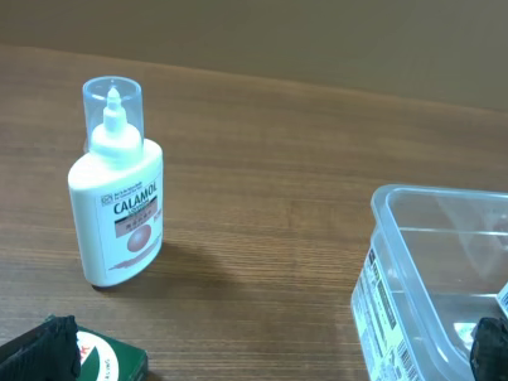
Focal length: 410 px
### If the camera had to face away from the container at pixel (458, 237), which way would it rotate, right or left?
Left.

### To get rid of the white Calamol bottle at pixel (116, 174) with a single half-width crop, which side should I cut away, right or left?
Left.

